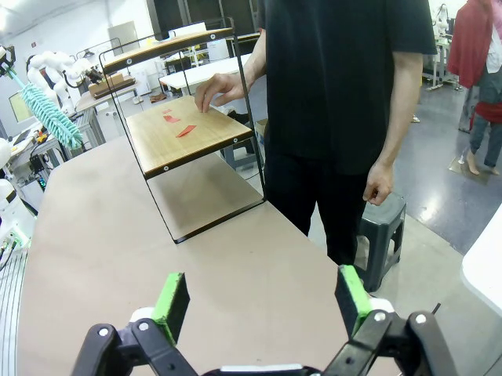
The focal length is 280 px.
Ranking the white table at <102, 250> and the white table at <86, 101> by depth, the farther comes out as the white table at <86, 101>.
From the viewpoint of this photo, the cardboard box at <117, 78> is 227.8 cm away.
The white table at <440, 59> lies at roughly 312.6 cm from the camera.
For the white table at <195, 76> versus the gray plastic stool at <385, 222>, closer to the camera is the gray plastic stool.
